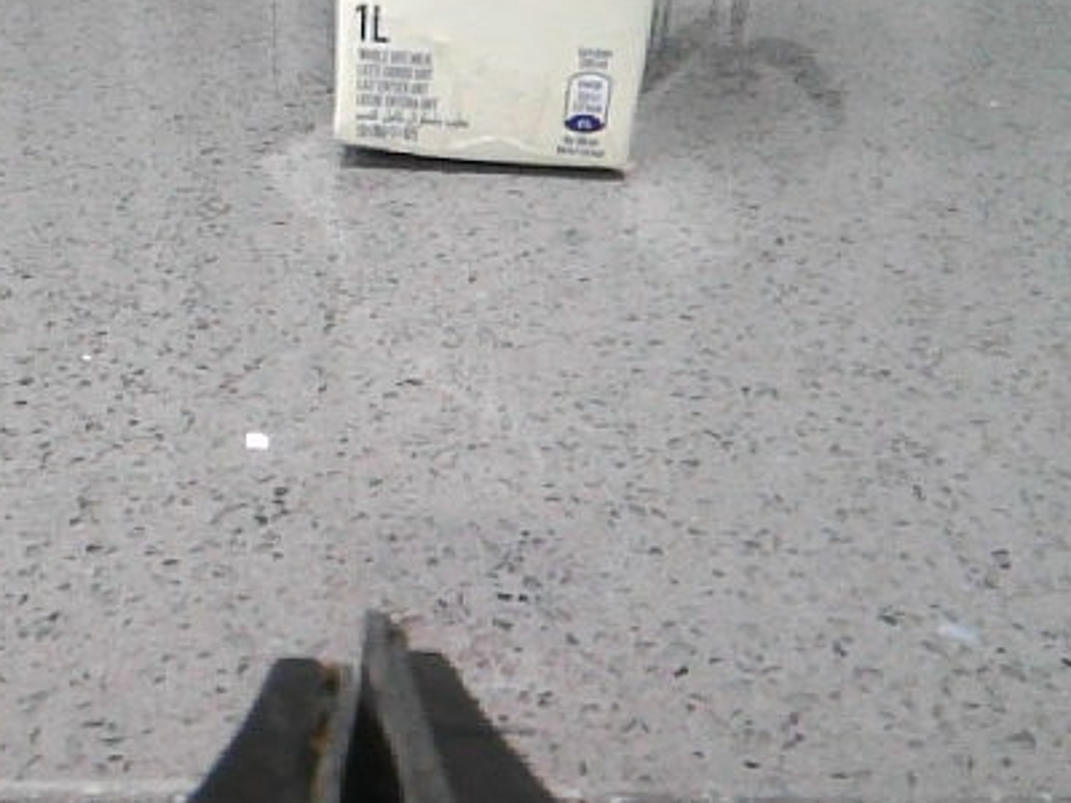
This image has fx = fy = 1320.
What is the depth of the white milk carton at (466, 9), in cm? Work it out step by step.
True size ~ 7.0 cm
Opposite edges: (339, 8), (650, 12)
Size in pixels = sqrt((650 - 339)**2 + (12 - 8)**2) = 311 px
Distance = focal length * true size / size in pixels = 1320 * 7.0 / 311 = 29.7 cm
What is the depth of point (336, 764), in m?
0.091
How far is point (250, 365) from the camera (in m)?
0.250
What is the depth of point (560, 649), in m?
0.186
